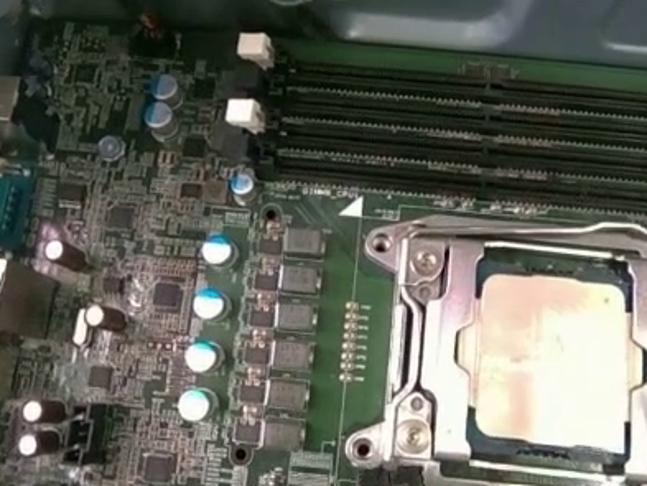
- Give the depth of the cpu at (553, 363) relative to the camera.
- Somewhere near 0.168 meters.
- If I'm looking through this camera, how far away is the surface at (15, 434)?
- The surface at (15, 434) sits about 0.176 meters away.
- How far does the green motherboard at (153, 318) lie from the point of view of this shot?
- Depth: 0.183 meters.
